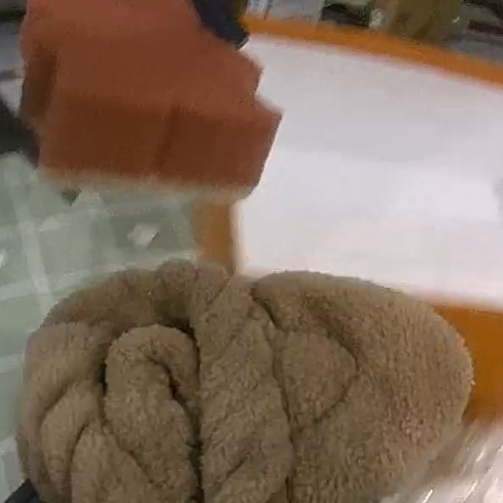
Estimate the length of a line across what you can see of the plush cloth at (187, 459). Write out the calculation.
True size ≈ 7.9 cm
Opposite edges: (19, 442), (399, 481)
Apparent size = √((399 - 19)² + (481 - 442)²) = 382 px
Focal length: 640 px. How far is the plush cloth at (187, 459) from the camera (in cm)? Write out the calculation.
Depth = focal length · true size / apparent size = 640 · 7.9 / 382 = 13.2 cm
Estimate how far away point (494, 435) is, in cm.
30.4
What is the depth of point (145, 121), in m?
0.16
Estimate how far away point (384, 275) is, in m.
0.41
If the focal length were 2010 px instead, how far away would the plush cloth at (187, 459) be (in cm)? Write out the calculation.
Depth = focal length · true size / apparent size = 2010 · 7.9 / 382 = 41.6 cm
